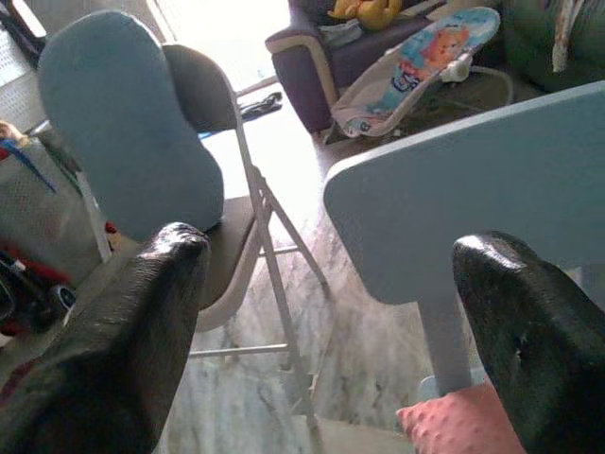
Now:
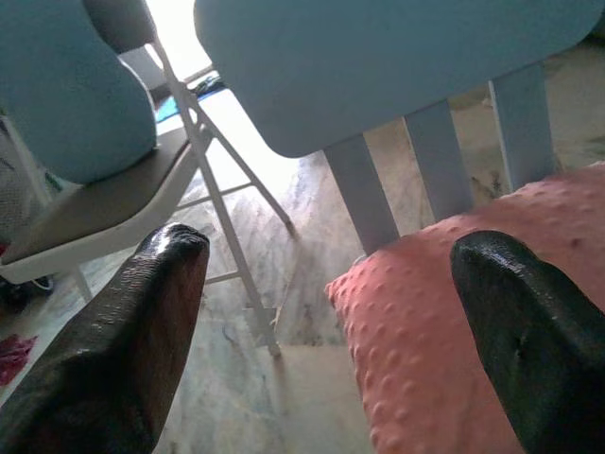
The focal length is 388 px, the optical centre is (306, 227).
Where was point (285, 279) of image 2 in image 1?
[322, 344]
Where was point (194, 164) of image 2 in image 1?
[259, 243]
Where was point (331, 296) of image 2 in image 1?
[409, 428]
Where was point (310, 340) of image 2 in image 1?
[347, 416]
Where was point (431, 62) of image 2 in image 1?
[534, 251]
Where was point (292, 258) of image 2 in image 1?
[328, 323]
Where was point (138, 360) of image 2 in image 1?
on the gripper
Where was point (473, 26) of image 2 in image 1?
[577, 230]
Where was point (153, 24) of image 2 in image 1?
[238, 113]
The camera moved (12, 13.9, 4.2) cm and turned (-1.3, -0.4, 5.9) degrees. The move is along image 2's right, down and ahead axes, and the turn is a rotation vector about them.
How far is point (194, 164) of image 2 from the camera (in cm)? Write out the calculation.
Same point in image 1: (259, 243)
Lens distortion: small
Corrected for the turn = (259, 243) rotated by (1.3, 0.4, -5.9) degrees = (263, 239)
Shift in y = 239 - 164 = 75 px
Pixels from centre = 239 - 227 = 12 px
Depth = (focal length * move down - pixels from centre * move ahead) / shift = (388 * 13.9 - 12 * 4.2) / 75 = (5393.2 - 50.4) / 75 = 5342.8 / 75 = 71.2 cm
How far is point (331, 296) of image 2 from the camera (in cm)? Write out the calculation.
Same point in image 1: (409, 428)
Lens distortion: small
Corrected for the turn = (409, 428) rotated by (1.3, 0.4, -5.9) degrees = (430, 406)
Shift in y = 406 - 296 = 110 px
Pixels from centre = 406 - 227 = 179 px
Depth = (focal length * move down - pixels from centre * move ahead) / shift = (388 * 13.9 - 179 * 4.2) / 110 = (5393.2 - 751.8) / 110 = 4641.4 / 110 = 42.2 cm
